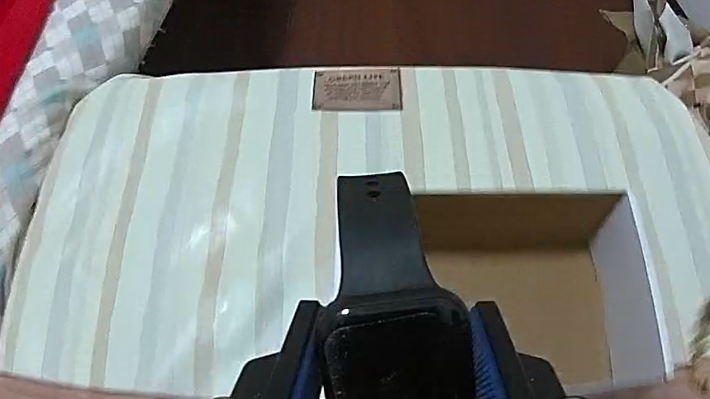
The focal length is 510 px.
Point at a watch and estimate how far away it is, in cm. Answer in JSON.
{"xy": [393, 376], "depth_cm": 10.3}
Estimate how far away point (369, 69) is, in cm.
43.8
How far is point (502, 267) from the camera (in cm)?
33.9
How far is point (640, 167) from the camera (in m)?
0.386
